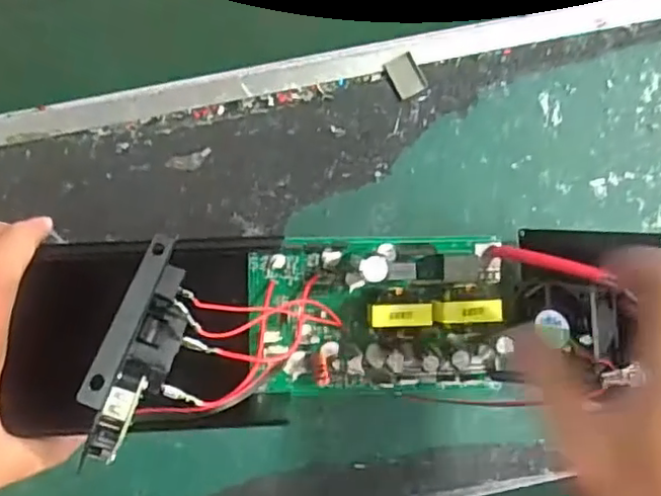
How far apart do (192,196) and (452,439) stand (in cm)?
22.5

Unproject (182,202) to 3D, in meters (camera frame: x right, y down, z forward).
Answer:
(-0.089, -0.027, 0.387)

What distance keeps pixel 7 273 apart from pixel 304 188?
169 millimetres

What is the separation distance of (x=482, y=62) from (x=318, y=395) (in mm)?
227

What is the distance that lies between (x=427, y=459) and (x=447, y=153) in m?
0.195

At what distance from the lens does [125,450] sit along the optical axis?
0.392m

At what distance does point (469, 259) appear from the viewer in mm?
377

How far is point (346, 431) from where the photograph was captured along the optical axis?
15.89 inches

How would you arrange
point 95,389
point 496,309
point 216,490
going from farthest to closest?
point 216,490
point 496,309
point 95,389

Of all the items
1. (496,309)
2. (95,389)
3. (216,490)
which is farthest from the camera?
(216,490)

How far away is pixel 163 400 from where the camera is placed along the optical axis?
328 millimetres

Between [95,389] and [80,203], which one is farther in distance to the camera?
[80,203]

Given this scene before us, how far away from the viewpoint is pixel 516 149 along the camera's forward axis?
0.393m

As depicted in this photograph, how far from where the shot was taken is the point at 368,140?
390mm

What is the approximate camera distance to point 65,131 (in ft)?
1.249

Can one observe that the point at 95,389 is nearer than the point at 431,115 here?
Yes

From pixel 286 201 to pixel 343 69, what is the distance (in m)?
0.087

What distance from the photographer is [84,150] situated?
15.04 inches

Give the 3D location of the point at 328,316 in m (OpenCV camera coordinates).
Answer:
(-0.001, 0.041, 0.386)

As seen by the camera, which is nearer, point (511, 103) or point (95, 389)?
point (95, 389)

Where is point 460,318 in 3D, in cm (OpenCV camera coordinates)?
(7.3, 4.0, 36.2)

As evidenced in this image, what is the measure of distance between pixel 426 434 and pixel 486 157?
17.9cm

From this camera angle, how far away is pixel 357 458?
16.08 inches
